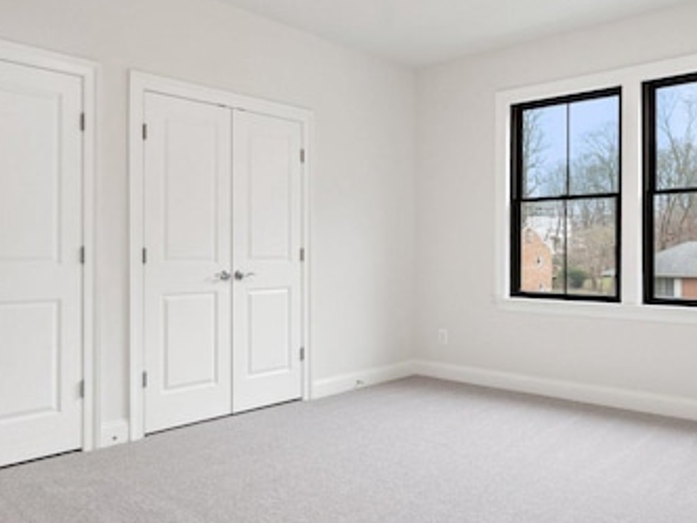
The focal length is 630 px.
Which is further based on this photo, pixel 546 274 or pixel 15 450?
pixel 546 274

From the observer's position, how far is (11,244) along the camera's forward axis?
3548 millimetres

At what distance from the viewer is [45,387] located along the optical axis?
3.68 meters

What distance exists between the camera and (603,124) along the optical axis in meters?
4.74

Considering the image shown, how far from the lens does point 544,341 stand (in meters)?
4.97

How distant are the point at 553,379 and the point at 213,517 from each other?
306 cm

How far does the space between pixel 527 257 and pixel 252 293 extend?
229cm

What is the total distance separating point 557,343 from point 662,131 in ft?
5.80

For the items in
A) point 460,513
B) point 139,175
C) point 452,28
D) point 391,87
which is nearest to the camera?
point 460,513

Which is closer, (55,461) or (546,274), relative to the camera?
(55,461)

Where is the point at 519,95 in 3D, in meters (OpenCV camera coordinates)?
(1.42, -1.36, 5.13)

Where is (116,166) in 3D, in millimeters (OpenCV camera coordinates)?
(-1371, -563, 3965)

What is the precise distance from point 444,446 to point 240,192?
224cm

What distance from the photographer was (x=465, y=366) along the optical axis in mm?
5544

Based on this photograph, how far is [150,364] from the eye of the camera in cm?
411

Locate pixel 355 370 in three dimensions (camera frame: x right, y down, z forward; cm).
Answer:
(8, 93, 541)

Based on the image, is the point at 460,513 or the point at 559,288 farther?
the point at 559,288

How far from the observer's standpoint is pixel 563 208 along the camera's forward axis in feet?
16.3

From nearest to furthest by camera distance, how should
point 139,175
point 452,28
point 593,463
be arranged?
1. point 593,463
2. point 139,175
3. point 452,28

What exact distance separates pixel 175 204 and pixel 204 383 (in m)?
1.21

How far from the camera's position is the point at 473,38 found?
5.04 metres

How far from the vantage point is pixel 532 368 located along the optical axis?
5.05 m

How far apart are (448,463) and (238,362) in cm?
181
